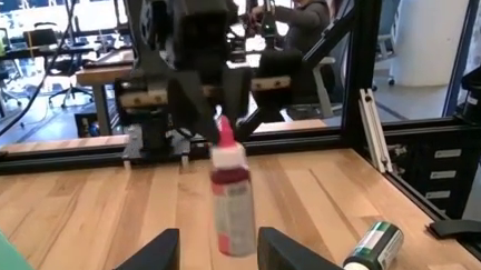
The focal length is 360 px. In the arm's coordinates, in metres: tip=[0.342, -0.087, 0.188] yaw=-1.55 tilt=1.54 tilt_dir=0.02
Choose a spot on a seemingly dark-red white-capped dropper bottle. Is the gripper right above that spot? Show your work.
Seemingly dark-red white-capped dropper bottle: at (232, 200)
Where the gripper would land: below the picture
Gap right in the picture ≈ 0.022 m
Gap up in the picture ≈ 0.176 m
Picture right, in the arm's axes = (cos(yaw), sin(yaw)) = (cos(-1.55), sin(-1.55)) = (0.021, -1.000)
Picture up, in the arm's axes = (-sin(yaw), cos(yaw)) = (1.000, 0.021)
Move = gap right · picture right + gap up · picture up = 0.022 · (0.021, -1.000) + 0.176 · (1.000, 0.021) = (0.176, -0.018) m
Goal = tip + move = (0.342, -0.087) + (0.176, -0.018) = (0.518, -0.105) m
Distance to move = √(0.176² + (-0.018)²) = 0.177 m
Lined up (within 0.02 m)? 0.177 ≥ 0.02, so no
